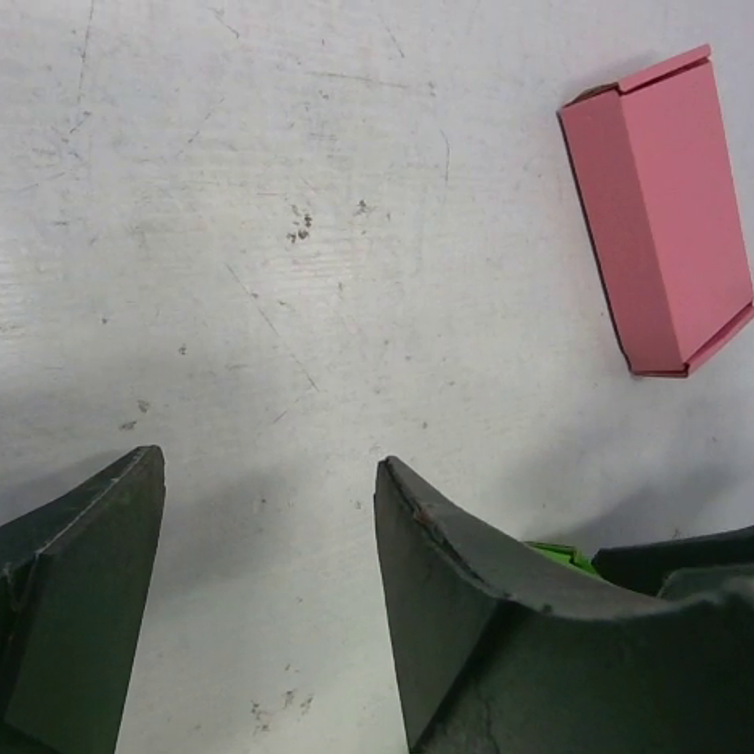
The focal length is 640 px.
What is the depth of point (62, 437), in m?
0.160
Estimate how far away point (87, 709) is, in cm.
9.9
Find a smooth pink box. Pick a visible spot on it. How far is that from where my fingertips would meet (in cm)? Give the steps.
Where the fingertips would meet: at (266, 467), depth: about 14.9 cm
Smooth pink box: at (643, 136), depth: about 25.5 cm
Ahead = object depth - fingertip depth = 25.5 - 14.9 = 10.6 cm
Right of the fingertips: about 15.0 cm
Down from the fingertips: about -12.2 cm
Straight-line distance = sqrt(ahead^2 + right^2 + down^2) = sqrt(10.6^2 + 15.0^2 + (-12.2)^2) = 22.0 cm
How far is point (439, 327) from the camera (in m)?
0.230
